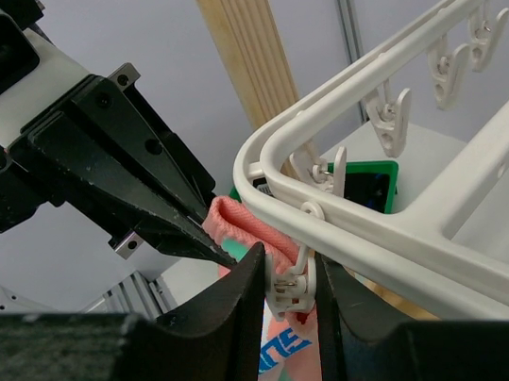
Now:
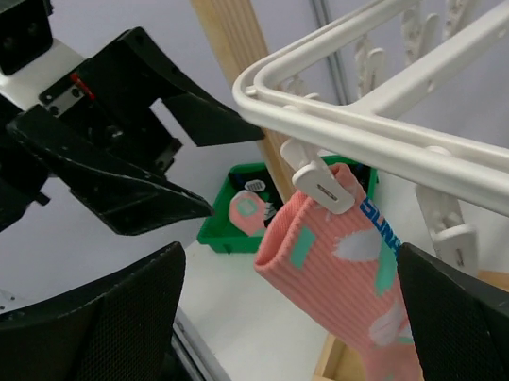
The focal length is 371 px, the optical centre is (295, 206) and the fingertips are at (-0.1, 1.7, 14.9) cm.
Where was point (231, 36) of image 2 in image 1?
[243, 42]
